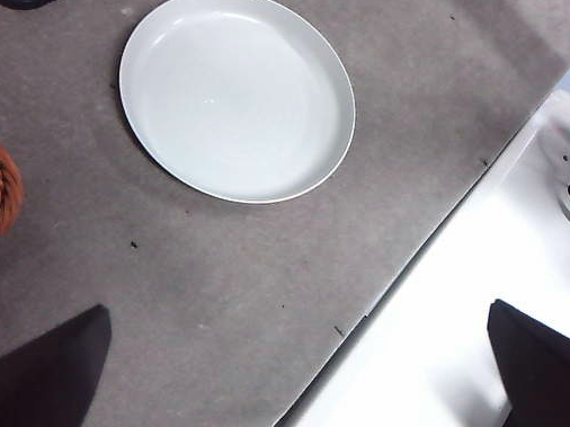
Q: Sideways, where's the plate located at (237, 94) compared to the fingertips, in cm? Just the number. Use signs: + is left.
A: 5.3
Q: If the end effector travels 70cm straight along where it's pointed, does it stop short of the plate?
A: No.
